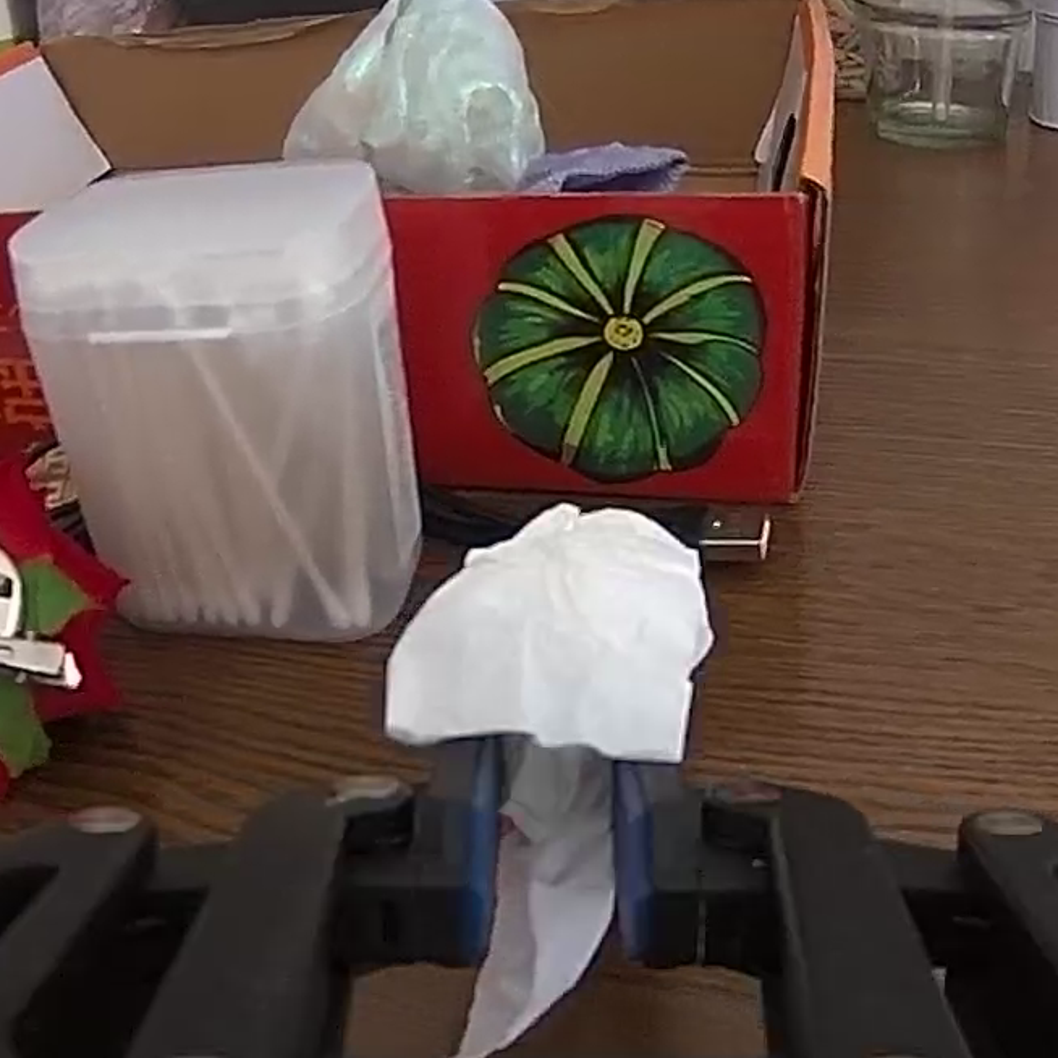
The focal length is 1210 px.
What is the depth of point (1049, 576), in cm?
23.2
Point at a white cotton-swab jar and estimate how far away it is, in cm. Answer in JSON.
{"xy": [204, 317], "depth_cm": 19.3}
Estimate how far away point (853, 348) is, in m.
0.323
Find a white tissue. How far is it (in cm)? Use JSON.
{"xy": [571, 631], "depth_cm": 13.2}
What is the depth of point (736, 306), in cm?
23.4
